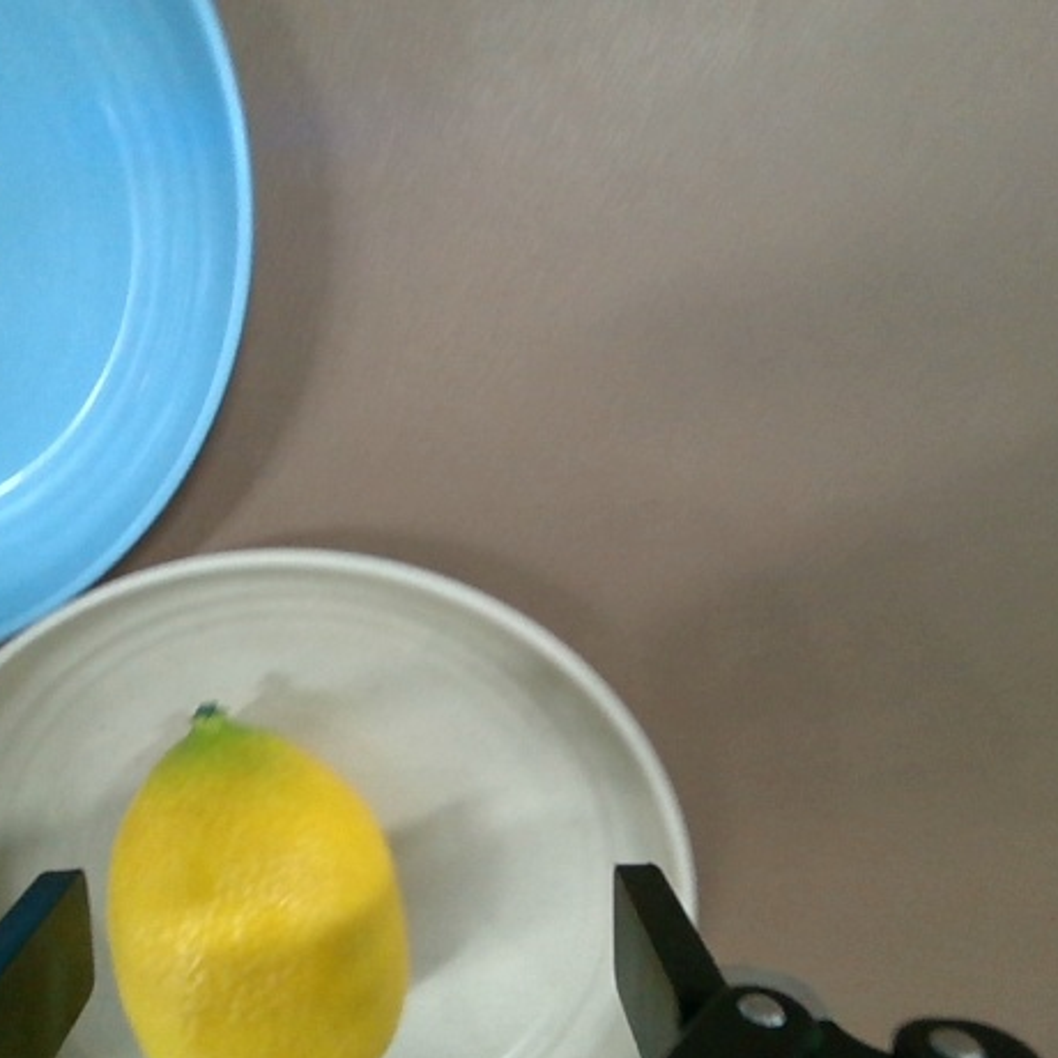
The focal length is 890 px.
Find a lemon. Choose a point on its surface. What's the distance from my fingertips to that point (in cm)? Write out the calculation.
Where the fingertips would meet: pixel (354, 879), depth: about 16.4 cm
Lemon: pixel (256, 925), depth: about 17.4 cm
Forward = object depth - fingertip depth = 17.4 - 16.4 = 1.0 cm
Right of the fingertips: about -2.0 cm
Down from the fingertips: about 1.3 cm
Total distance = sqrt(forward^2 + right^2 + down^2) = sqrt(1.0^2 + (-2.0)^2 + 1.3^2) = 2.6 cm
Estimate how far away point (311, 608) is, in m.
0.21
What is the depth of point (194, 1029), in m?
0.17
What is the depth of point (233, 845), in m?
0.18
